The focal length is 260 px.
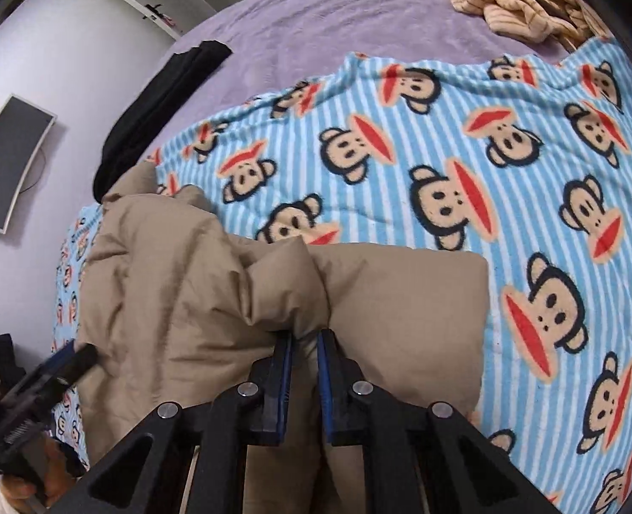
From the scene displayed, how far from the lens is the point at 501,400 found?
12.9cm

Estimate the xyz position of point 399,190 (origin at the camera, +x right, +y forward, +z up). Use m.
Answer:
(0.072, 0.211, 0.057)

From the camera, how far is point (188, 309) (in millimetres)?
105

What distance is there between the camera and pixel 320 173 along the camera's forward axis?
0.245m

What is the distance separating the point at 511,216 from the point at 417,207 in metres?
0.084

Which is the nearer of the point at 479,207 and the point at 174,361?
the point at 174,361

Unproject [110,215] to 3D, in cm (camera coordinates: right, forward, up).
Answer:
(-16.4, 15.9, 3.6)

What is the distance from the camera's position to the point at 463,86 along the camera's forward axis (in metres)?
0.207

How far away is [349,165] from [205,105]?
348 mm

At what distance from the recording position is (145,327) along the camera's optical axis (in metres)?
0.108

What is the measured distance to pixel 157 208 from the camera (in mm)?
142

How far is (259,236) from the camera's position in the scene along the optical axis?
244 millimetres

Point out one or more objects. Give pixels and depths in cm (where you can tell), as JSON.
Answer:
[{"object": "tan jacket", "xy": [207, 289], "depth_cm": 10.6}, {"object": "screen", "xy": [7, 161]}]

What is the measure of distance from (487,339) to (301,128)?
0.907ft

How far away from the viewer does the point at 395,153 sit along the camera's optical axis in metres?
0.224

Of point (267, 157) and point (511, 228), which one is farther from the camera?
point (267, 157)

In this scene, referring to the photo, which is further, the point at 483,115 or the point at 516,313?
the point at 483,115

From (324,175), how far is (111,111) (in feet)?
6.266
